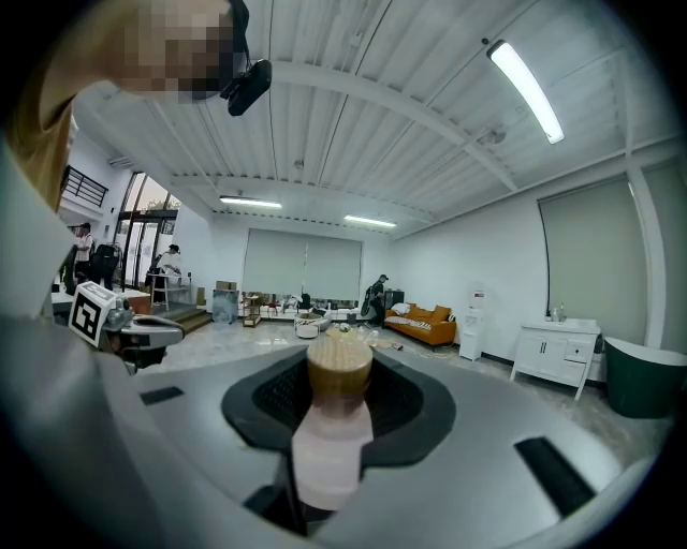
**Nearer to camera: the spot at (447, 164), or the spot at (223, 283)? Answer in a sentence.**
Looking at the spot at (447, 164) and the spot at (223, 283), what sits nearer the lens is the spot at (447, 164).

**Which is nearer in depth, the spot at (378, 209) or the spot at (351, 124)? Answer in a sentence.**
Comparing the spot at (378, 209) and the spot at (351, 124), the smaller distance from the camera belongs to the spot at (351, 124).

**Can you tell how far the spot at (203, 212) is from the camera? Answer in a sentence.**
In camera coordinates, the spot at (203, 212) has a depth of 3.27 metres.

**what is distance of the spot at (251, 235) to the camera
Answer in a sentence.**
The spot at (251, 235) sits 4.20 metres from the camera.

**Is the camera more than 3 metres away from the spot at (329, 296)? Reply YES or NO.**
YES.

